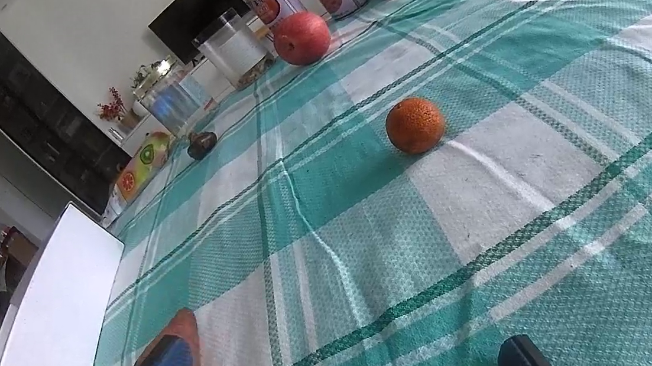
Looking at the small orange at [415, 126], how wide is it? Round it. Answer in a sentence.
My estimate is 3 cm.
